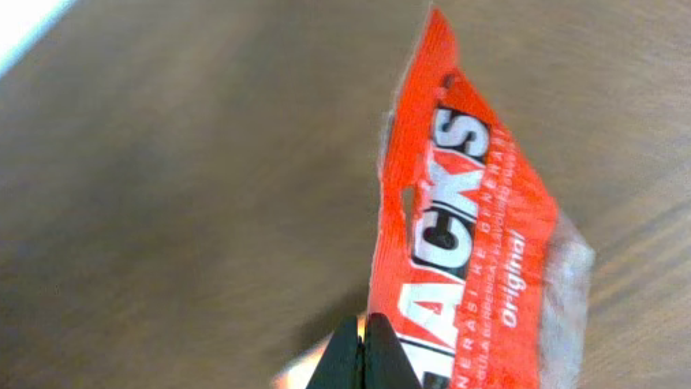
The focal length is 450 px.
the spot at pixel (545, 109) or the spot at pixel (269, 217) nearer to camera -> the spot at pixel (545, 109)
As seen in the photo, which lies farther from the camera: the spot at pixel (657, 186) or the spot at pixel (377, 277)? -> the spot at pixel (657, 186)
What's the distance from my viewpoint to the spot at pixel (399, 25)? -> 27.1 centimetres
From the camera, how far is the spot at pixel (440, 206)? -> 12.3 centimetres
